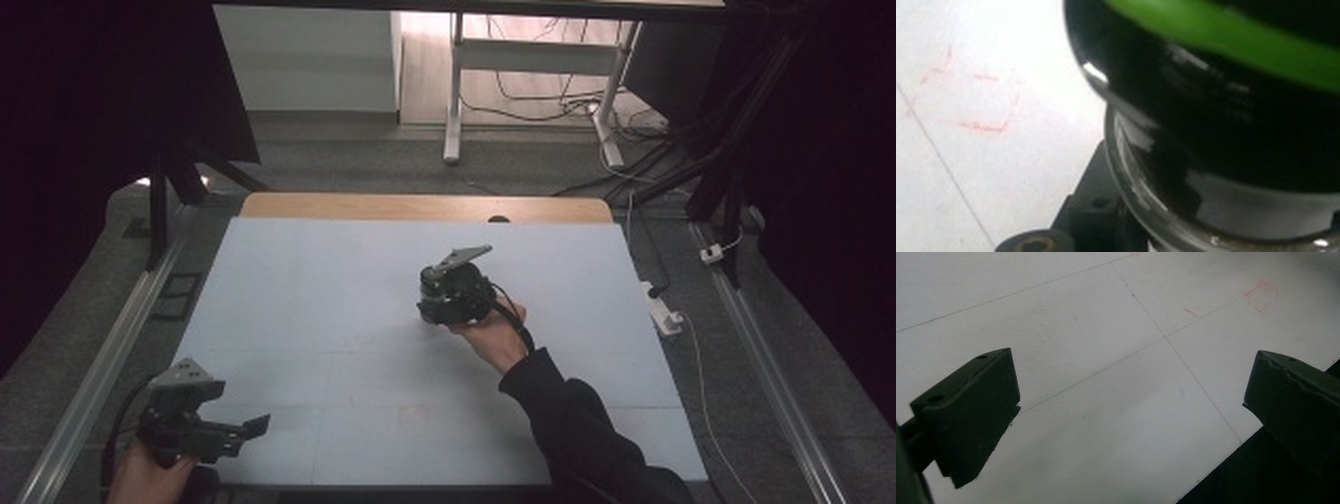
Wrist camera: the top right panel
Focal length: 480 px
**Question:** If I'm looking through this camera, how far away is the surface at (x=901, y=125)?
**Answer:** About 20.2 cm

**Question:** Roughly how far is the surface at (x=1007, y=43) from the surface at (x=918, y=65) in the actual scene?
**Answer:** About 3.7 cm

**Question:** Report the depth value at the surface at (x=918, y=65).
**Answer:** About 21.6 cm

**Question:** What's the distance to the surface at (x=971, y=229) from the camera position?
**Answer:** About 17.5 cm

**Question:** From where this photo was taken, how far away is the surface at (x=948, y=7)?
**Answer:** About 23.0 cm

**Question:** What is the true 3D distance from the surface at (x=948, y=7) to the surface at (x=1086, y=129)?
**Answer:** About 9.4 cm

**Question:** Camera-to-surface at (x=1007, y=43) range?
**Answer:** About 21.4 cm

